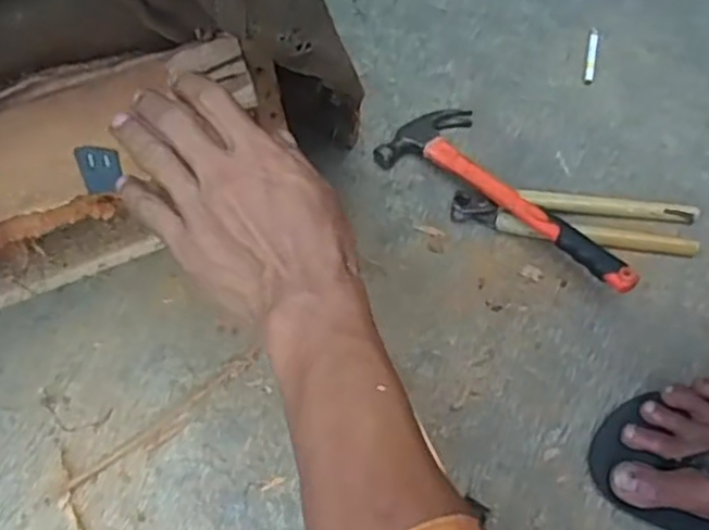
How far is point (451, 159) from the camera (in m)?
0.658
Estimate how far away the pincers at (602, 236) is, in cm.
69.0
